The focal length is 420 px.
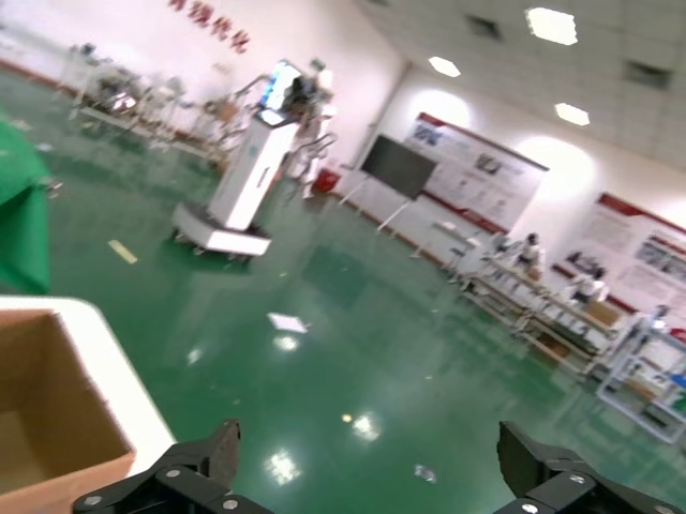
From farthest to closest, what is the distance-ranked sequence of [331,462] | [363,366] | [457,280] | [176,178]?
[457,280] > [176,178] > [363,366] > [331,462]

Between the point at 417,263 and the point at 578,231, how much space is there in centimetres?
269.9

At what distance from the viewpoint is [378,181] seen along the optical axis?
8033mm

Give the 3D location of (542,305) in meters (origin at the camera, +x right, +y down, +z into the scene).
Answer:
(2.947, 0.686, 6.234)

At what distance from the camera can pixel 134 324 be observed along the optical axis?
2011mm

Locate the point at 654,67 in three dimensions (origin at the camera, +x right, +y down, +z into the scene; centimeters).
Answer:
(331.6, -206.0, 445.4)

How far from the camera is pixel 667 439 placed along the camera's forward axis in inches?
199.69

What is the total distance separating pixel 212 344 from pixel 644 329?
5.873 meters

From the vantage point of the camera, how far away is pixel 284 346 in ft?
8.372

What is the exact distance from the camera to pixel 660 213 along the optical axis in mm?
6441

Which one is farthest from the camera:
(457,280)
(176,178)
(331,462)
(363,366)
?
(457,280)

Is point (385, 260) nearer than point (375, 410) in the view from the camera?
No

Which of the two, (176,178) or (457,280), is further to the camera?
(457,280)

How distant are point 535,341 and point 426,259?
94.23 inches

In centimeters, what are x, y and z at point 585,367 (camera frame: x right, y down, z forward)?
(335.7, 151.0, 581.1)

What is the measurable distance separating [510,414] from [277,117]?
2.965 meters

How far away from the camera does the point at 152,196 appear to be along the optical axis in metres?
3.700

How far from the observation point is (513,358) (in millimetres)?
4892

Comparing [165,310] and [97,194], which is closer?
[165,310]

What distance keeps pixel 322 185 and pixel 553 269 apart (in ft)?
14.626

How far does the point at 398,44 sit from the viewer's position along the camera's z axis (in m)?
7.619

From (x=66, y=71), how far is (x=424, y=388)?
17.449ft

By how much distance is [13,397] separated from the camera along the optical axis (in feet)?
1.708
